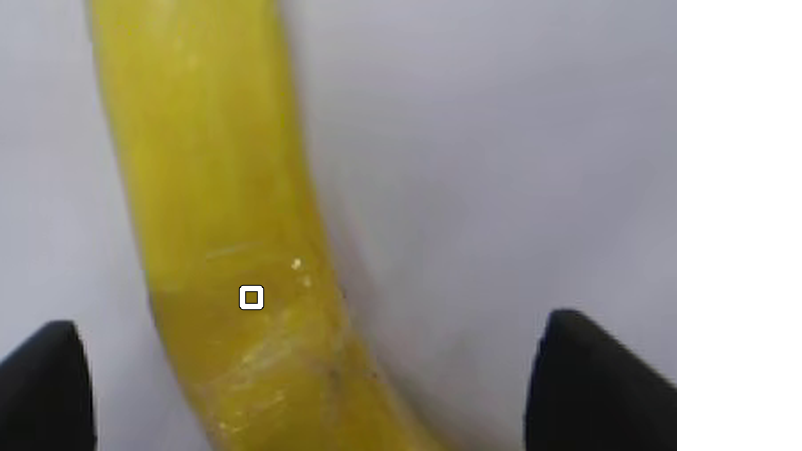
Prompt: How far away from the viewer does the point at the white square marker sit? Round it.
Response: about 5 inches

